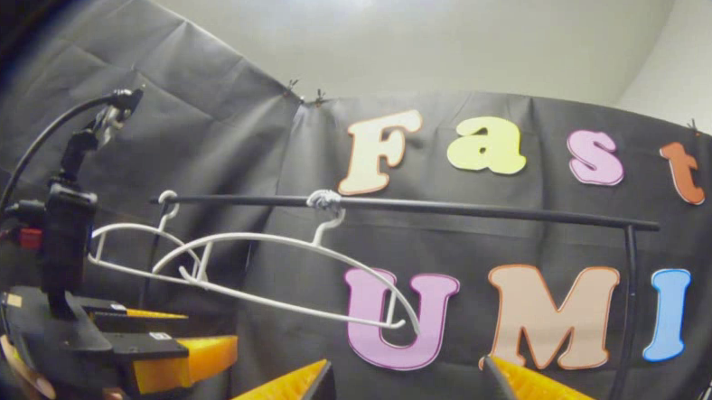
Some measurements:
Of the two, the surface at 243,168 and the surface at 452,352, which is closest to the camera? the surface at 452,352
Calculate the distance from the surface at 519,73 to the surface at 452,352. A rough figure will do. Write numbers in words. one thousand seven hundred twenty-two millimetres
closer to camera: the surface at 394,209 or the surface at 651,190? the surface at 394,209
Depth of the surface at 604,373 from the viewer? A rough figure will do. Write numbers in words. three hundred seventy-two millimetres
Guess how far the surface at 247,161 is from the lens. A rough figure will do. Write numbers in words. nine hundred two millimetres
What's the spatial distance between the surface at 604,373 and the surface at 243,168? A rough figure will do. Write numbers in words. one thousand two hundred thirty-three millimetres
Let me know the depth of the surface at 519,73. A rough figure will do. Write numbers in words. one thousand three hundred ninety-seven millimetres
